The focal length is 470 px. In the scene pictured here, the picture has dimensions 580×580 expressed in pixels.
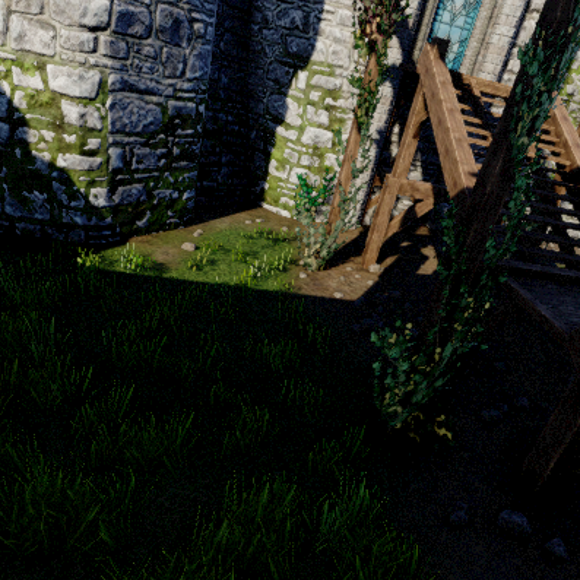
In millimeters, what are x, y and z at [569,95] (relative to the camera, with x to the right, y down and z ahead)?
(10598, -7351, 17186)

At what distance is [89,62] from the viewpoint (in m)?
9.22

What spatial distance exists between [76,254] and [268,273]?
4.17m

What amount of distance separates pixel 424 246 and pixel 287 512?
36.5 ft

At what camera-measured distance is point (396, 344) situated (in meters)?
5.60

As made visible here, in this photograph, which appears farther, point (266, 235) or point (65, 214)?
point (266, 235)

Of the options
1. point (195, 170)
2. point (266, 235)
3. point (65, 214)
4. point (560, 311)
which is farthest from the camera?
point (266, 235)

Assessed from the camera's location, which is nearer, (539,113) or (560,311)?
(539,113)

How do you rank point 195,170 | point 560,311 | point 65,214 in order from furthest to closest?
point 195,170 → point 65,214 → point 560,311

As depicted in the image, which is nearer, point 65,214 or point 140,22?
point 140,22

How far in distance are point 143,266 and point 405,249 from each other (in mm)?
7723

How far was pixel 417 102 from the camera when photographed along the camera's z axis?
10.9 meters

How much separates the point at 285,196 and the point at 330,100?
3.23 meters

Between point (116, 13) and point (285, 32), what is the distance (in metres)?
6.05

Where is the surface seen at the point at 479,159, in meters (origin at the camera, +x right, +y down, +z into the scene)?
(6.28, -4.27, 15.08)

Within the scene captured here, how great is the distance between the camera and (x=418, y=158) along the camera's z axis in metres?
14.8

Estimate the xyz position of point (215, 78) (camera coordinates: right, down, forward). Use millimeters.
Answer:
(-2178, -6304, 14130)

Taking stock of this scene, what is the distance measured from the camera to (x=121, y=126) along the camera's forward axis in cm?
1016

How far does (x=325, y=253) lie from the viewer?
1176 cm

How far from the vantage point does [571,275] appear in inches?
300

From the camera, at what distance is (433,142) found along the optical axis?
14.6m

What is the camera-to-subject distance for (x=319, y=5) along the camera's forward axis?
42.2 feet

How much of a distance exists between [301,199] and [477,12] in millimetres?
7323
